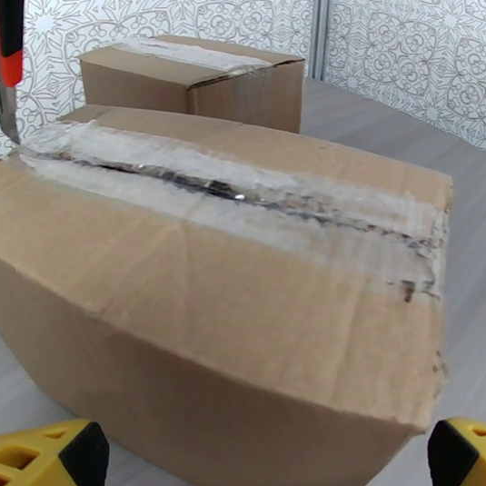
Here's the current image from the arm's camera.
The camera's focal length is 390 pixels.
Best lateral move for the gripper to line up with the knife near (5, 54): left.
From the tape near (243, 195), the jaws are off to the right as seen in the photo.
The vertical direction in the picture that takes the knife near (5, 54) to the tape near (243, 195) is down.
